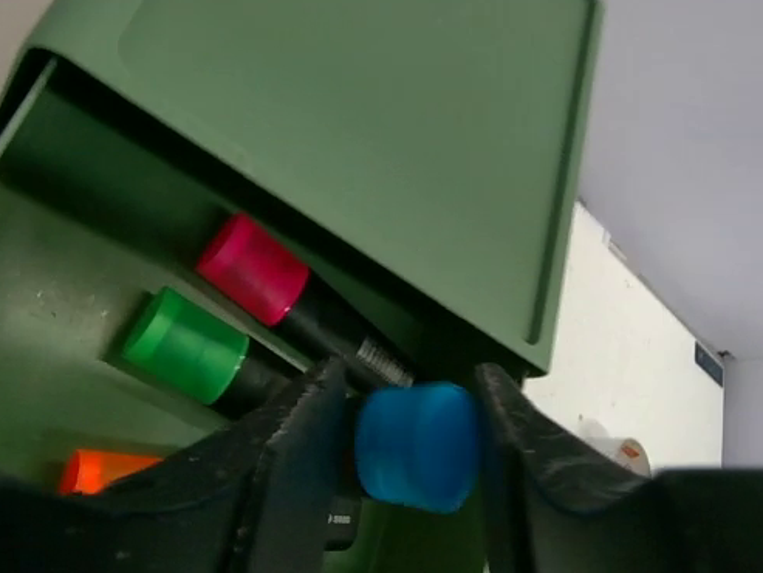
**can u tell if the orange cap at [92, 470] is left or right of gripper**
Left.

**can u tell if the green cap at [178, 343] is left or right of gripper**
Left.

**can u tell if the green drawer at [370, 90] is left or right of gripper**
Left.

**can u tell if the pink cap at [243, 262] is left or right of gripper**
Left.

**Would a 7 inches advance of the TCP along its approach vector fall short of the green drawer at [370, 90]?**
No.

